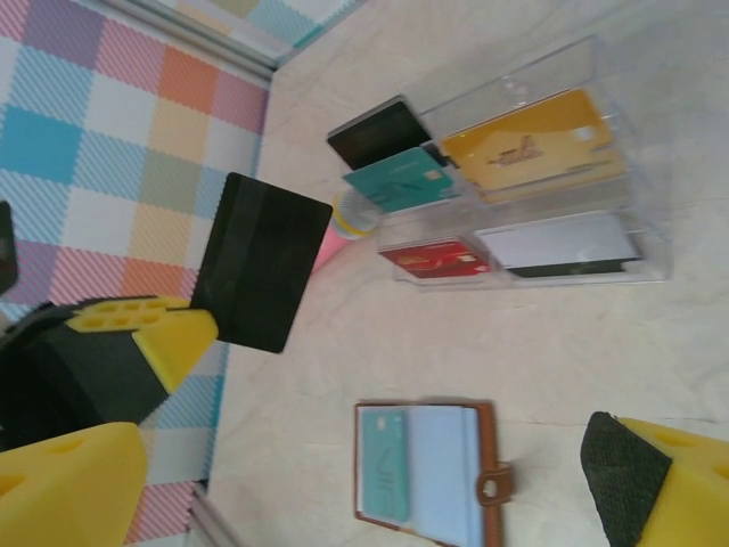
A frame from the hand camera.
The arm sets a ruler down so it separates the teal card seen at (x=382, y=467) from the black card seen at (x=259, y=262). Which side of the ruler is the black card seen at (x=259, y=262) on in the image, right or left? left
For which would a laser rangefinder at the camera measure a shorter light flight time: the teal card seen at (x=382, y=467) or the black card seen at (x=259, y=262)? the black card
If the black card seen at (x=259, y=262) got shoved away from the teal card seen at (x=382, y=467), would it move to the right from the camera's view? no
